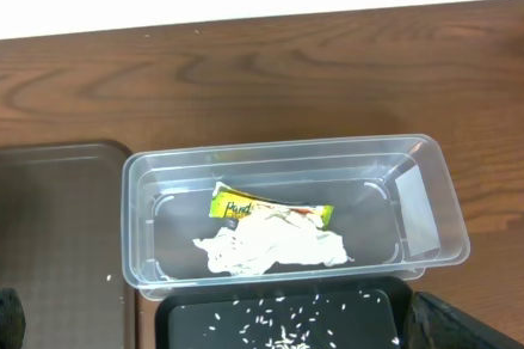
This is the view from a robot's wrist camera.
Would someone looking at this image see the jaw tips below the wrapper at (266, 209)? Yes.
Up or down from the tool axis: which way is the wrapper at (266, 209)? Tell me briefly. It's down in the gripper's frame.
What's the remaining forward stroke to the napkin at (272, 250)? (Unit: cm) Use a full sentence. Along the tool axis, the napkin at (272, 250) sits beyond the tool tip by 28.7 cm.
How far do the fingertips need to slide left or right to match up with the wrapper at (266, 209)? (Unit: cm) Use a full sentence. The off-center distance of the wrapper at (266, 209) from the gripper centerline is 6.3 cm to the right.
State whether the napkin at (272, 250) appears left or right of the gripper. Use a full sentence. The lateral correction needed for the napkin at (272, 250) is to the right.
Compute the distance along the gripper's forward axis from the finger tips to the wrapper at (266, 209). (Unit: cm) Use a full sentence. Depth-wise, along the approach, the wrapper at (266, 209) lies in front of the fingers by 31.7 cm.
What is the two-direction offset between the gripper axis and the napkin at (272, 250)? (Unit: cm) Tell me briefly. It's 6.8 cm to the right and 17.5 cm down.
